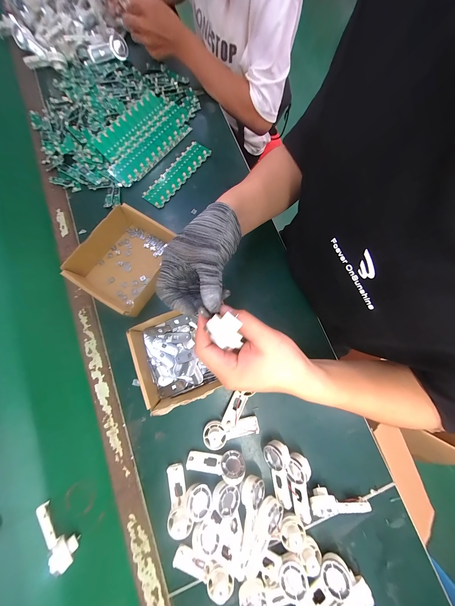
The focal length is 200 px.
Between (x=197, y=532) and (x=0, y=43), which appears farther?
(x=0, y=43)

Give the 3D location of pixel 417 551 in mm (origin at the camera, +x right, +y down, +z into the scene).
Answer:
(300, 393, 315)

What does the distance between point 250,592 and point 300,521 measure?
11.1 cm

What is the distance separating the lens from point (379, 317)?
24.7cm

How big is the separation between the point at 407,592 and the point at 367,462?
0.566ft

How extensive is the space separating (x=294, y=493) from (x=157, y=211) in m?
0.574

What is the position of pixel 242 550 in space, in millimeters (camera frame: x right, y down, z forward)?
(22, 367, 296)

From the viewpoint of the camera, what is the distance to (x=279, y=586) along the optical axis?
0.290 m

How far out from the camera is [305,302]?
392mm

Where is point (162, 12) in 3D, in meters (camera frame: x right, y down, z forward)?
(-0.119, -0.533, 0.366)

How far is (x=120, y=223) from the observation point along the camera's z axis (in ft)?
1.269

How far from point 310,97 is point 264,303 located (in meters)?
2.303

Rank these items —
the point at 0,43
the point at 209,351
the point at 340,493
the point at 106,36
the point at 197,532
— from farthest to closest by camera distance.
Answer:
the point at 106,36 → the point at 0,43 → the point at 340,493 → the point at 197,532 → the point at 209,351

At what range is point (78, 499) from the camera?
0.333 m

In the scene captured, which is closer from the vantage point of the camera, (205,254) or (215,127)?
(205,254)

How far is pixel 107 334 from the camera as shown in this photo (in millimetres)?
380

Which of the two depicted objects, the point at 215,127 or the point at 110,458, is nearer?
the point at 110,458

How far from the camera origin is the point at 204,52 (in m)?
0.507

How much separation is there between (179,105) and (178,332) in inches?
20.96

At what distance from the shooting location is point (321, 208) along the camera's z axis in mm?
315

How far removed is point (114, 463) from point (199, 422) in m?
0.152

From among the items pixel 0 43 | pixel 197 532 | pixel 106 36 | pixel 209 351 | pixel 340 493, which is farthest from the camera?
pixel 106 36

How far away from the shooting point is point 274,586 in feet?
0.953
